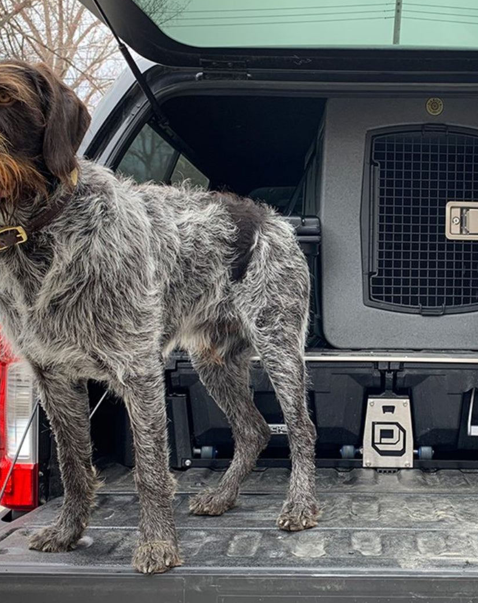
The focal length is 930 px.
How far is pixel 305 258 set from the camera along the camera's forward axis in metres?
3.74

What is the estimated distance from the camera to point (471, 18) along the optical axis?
3.38 metres

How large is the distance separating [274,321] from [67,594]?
1288 millimetres

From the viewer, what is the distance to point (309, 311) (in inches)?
148

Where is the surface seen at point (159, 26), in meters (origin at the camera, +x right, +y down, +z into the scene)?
(-0.30, -1.05, 3.55)

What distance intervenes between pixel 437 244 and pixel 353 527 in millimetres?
1406

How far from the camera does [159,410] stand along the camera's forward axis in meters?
2.85

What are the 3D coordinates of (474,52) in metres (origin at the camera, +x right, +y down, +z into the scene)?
(0.95, -1.01, 3.77)

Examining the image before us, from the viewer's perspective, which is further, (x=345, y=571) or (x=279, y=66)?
(x=279, y=66)

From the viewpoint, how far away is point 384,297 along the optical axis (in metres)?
3.93

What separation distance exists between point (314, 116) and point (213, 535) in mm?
2582

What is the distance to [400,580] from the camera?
235 cm

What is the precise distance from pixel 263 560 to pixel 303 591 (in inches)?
11.5

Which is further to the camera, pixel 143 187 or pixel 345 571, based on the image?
pixel 143 187

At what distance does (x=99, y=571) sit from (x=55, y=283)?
2.79 ft

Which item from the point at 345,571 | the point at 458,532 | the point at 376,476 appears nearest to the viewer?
the point at 345,571

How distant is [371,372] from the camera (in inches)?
138

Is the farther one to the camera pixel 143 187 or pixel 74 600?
pixel 143 187

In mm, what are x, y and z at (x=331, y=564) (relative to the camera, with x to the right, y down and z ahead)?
(256, 729, 2560)

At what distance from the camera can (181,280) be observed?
3.17m

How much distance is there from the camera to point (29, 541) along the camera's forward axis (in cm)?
291

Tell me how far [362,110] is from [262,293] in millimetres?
1028

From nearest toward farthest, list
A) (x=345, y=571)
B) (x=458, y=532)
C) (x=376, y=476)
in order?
(x=345, y=571) < (x=458, y=532) < (x=376, y=476)
